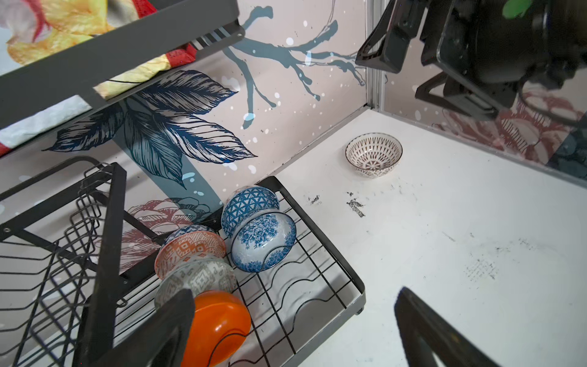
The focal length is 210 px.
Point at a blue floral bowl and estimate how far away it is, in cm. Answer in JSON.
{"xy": [263, 241], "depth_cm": 40.5}
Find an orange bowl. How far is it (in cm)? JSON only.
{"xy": [221, 317], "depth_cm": 30.0}
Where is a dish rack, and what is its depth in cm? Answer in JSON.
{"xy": [90, 320], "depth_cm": 13.8}
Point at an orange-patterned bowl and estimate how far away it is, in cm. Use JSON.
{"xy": [198, 241], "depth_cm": 35.3}
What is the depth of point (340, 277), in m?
0.333
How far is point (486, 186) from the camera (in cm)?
39.1
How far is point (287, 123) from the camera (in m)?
0.574
